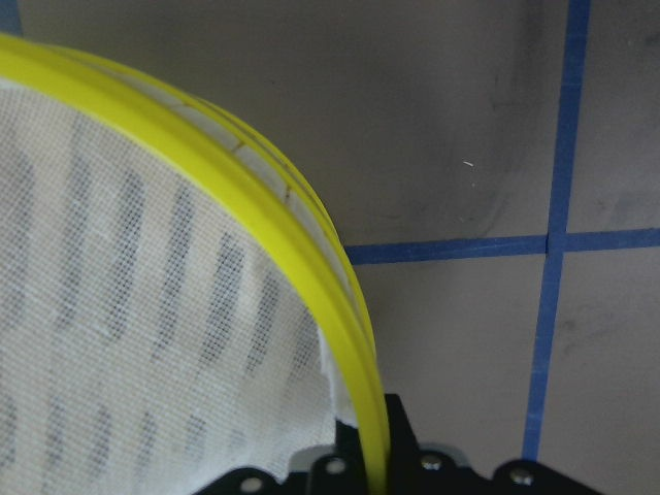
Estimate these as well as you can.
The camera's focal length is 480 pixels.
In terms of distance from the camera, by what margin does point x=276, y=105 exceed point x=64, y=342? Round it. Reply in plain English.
Something like 7 cm.
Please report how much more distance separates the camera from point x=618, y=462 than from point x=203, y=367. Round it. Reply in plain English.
14 cm farther.
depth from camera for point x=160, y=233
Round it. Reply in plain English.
14 cm or so.
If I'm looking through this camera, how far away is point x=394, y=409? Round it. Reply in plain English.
That's 14 cm.
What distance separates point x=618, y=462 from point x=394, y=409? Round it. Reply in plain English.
Just about 23 cm.
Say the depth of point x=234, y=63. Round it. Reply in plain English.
Its depth is about 20 cm.
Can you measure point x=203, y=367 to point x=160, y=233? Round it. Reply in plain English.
Somewhere around 4 cm.
